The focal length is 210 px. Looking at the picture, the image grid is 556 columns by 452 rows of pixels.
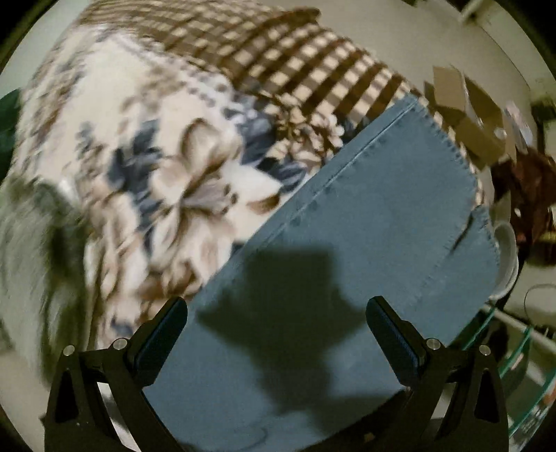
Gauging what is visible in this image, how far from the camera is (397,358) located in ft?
0.250

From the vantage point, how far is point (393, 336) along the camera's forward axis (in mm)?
84

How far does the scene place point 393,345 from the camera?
0.082 meters

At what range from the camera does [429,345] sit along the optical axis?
6.7 cm

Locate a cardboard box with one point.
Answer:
[466, 114]

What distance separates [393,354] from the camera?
81 mm
